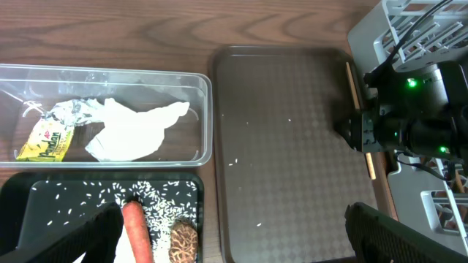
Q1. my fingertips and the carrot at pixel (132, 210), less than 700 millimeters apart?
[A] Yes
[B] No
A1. A

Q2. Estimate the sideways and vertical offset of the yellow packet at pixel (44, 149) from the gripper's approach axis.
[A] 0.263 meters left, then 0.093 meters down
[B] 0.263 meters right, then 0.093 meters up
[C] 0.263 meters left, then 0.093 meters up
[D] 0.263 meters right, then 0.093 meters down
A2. A

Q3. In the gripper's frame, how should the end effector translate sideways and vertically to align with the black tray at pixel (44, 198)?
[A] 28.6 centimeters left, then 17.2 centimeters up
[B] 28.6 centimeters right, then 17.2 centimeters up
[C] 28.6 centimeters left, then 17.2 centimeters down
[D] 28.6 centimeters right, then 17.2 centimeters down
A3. C

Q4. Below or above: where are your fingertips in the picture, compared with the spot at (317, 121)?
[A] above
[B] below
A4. B

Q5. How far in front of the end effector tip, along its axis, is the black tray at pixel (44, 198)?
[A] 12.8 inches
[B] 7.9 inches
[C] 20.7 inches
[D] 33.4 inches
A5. B

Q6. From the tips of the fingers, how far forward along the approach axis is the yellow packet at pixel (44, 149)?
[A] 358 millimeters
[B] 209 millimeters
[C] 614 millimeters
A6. B

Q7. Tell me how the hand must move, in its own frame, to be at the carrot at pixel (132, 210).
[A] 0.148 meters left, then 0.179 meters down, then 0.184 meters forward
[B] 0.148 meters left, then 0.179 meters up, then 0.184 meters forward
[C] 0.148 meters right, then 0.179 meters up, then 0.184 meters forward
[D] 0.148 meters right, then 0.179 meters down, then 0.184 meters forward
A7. A

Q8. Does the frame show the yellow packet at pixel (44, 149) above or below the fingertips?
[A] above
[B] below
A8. A

